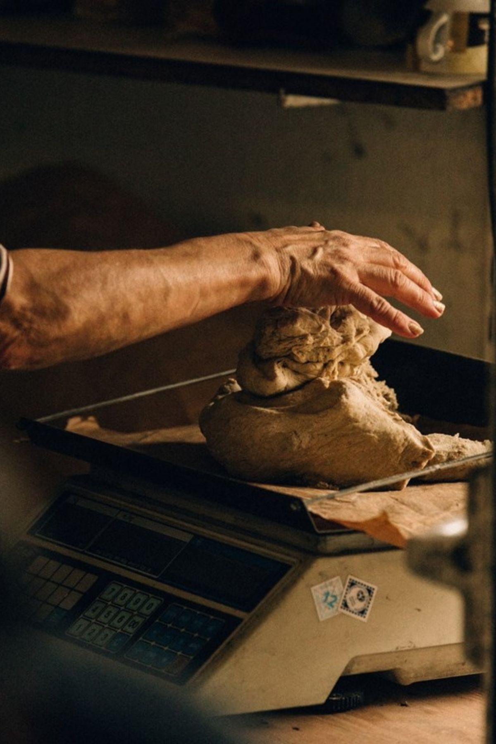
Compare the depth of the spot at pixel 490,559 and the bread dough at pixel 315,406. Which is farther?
The bread dough at pixel 315,406.
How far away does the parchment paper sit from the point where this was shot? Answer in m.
1.40 metres.
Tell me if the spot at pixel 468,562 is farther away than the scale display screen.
No.
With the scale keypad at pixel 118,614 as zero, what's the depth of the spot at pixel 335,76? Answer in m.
0.42 metres, approximately.
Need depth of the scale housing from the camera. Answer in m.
Close to 1.44 metres.
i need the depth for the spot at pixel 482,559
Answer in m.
About 0.99 metres from the camera.
